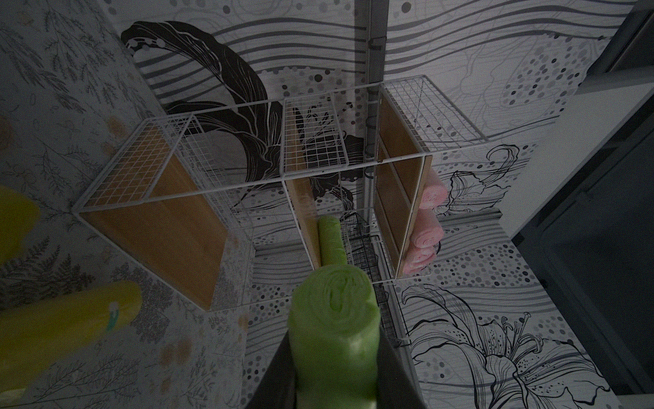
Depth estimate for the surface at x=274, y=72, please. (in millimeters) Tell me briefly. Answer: 458 mm.
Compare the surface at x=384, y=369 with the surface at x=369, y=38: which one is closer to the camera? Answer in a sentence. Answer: The surface at x=384, y=369 sits closer.
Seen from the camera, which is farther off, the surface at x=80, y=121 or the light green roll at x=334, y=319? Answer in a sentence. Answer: It would be the surface at x=80, y=121.
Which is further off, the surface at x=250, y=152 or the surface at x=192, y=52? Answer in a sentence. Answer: The surface at x=250, y=152 is deeper.
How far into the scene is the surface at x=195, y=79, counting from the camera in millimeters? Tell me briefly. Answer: Approximately 444 mm.
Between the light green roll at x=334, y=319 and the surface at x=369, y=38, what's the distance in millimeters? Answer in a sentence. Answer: It comes to 453 mm.
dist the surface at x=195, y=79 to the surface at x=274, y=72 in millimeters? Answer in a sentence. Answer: That's roughly 152 mm.
